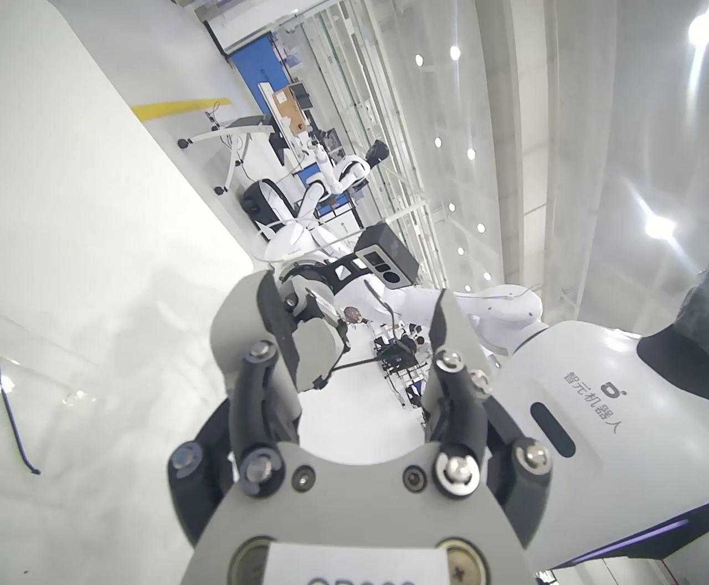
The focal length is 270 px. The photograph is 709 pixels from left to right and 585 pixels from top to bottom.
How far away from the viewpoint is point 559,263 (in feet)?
13.992

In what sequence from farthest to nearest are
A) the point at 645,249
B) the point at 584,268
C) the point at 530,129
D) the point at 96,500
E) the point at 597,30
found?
the point at 584,268 > the point at 530,129 > the point at 645,249 > the point at 597,30 > the point at 96,500

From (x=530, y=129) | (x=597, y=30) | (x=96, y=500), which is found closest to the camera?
(x=96, y=500)

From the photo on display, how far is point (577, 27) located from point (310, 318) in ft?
13.682

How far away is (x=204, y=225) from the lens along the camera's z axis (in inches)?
21.69

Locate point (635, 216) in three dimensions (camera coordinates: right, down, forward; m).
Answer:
(3.044, -0.842, 2.726)

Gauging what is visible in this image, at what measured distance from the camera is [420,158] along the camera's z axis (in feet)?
18.396

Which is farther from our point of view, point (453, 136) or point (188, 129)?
point (453, 136)

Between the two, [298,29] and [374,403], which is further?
[298,29]

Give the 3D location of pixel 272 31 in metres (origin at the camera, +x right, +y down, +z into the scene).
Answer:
(-1.539, -4.484, 4.266)

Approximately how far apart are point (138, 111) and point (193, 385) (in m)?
2.222

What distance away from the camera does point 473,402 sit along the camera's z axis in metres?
0.073

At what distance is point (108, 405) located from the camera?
236 mm

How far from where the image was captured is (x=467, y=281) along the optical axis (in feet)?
21.138

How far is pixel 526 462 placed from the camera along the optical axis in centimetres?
6.7

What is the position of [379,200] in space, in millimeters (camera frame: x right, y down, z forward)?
(415, -2104, 6025)

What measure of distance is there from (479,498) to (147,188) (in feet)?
1.908

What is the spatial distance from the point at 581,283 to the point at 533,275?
102.4cm

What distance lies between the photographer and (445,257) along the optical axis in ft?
20.576

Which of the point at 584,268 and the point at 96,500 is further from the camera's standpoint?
the point at 584,268

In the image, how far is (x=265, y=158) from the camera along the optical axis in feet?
13.238

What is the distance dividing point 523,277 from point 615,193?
2.299 m

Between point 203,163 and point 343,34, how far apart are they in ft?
14.281
